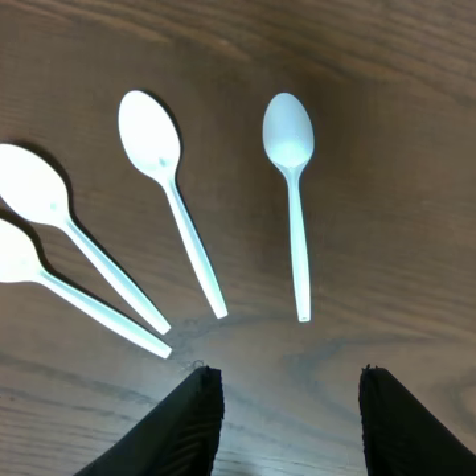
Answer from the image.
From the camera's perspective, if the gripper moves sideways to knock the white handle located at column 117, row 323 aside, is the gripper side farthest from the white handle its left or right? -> Right
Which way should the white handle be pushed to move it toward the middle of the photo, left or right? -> Right
